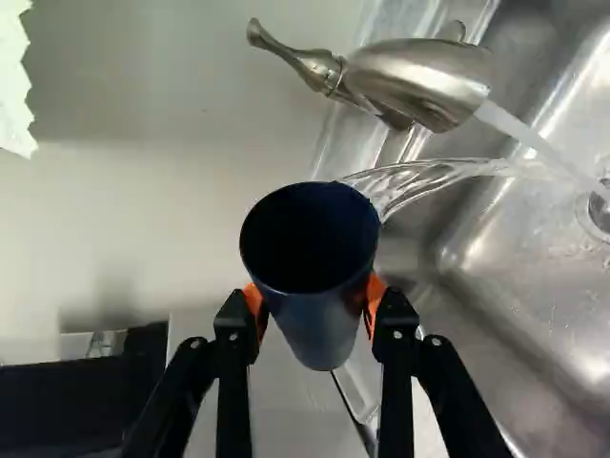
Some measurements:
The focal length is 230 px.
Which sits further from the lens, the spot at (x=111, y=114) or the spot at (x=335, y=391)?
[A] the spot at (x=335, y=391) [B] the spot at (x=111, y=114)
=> A
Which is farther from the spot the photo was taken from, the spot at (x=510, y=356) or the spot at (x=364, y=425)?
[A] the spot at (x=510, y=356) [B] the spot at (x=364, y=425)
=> B
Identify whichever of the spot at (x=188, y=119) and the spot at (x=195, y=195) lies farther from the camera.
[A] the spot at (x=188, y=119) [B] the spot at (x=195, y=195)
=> B
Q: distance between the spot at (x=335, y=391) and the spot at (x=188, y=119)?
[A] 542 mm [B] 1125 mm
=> A
